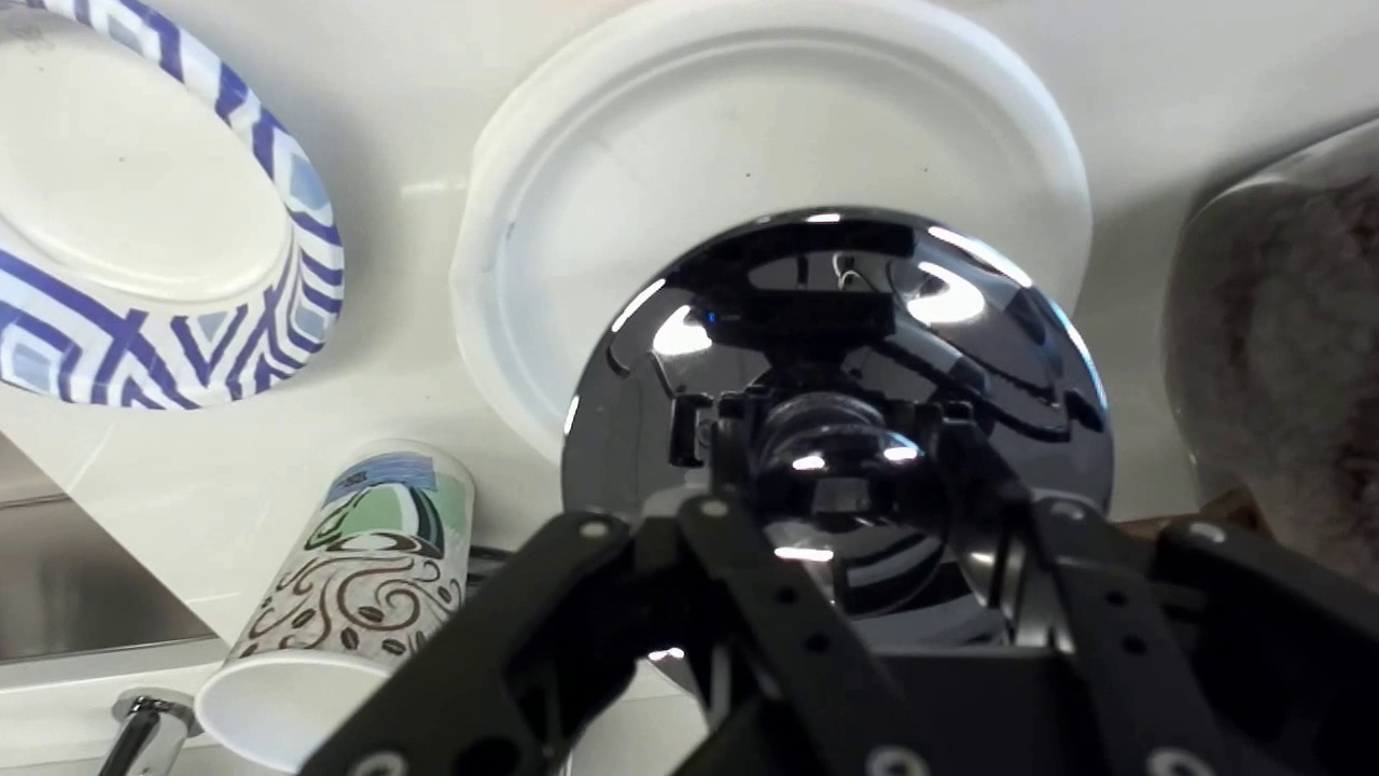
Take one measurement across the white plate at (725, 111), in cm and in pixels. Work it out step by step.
Actual span ≈ 19.7 cm
Opposite edges: (452, 275), (1051, 97)
Apparent span = √((1051 - 452)² + (275 - 97)²) = 625 px
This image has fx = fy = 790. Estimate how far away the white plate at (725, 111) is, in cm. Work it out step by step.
Distance from the camera = focal length × actual span / apparent span = 790 × 19.7 / 625 = 24.9 cm
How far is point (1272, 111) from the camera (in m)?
0.258
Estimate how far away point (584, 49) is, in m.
0.223
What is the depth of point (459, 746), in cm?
8.0
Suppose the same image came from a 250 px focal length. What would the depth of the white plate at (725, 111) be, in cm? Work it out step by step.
Distance from the camera = focal length × actual span / apparent span = 250 × 19.7 / 625 = 7.9 cm
